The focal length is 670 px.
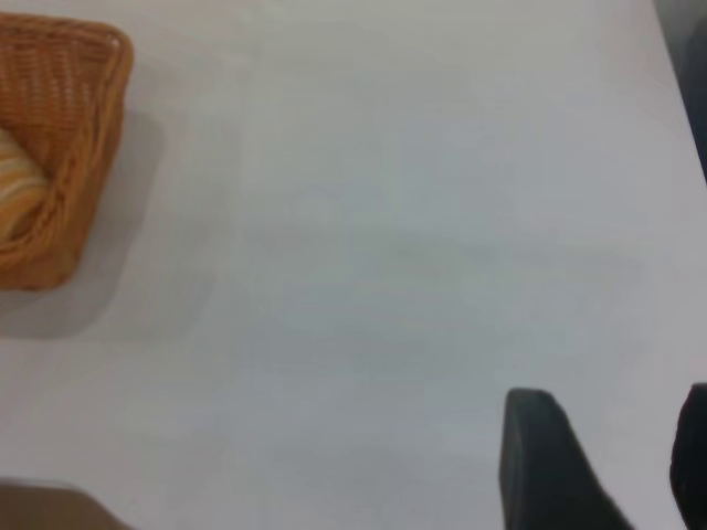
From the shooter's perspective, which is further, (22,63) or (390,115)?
(390,115)

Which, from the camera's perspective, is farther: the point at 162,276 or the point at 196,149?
the point at 196,149

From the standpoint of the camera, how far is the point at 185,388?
435 millimetres

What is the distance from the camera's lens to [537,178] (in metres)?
0.540

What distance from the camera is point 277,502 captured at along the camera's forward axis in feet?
1.321

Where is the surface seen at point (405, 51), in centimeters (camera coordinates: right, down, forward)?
(5.2, -19.7, 60.5)

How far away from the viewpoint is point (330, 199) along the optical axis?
518 millimetres

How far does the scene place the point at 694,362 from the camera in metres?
0.467

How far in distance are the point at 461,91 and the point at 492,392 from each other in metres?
0.274

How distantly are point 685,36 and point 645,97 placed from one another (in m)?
0.172

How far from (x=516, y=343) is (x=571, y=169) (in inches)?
6.65

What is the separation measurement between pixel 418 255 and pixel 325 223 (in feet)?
0.242

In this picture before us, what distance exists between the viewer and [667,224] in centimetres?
52.5

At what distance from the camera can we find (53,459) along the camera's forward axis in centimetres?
40.8

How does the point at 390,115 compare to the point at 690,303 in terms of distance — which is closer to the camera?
the point at 690,303

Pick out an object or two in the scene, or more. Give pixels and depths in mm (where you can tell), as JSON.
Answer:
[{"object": "basket", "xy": [66, 145]}, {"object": "bread", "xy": [17, 188], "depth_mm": 438}]

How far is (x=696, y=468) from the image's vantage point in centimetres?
12.1

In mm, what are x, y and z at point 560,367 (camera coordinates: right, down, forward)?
(145, 66, 459)
